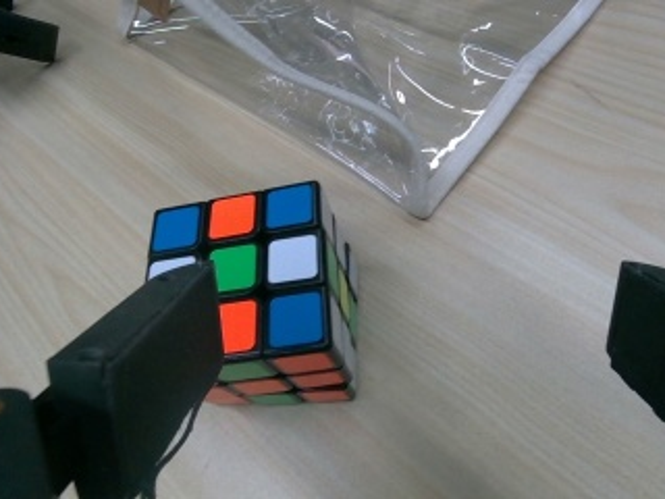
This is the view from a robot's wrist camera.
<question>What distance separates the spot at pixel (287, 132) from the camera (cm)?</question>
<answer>23.9</answer>
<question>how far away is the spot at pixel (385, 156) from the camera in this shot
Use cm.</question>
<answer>21.7</answer>
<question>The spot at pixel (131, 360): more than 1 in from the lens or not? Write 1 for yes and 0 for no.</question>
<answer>1</answer>
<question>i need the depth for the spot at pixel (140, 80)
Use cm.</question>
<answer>28.7</answer>
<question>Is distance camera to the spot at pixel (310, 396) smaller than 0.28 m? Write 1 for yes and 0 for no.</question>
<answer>1</answer>
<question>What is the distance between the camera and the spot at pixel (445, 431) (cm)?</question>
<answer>15.4</answer>
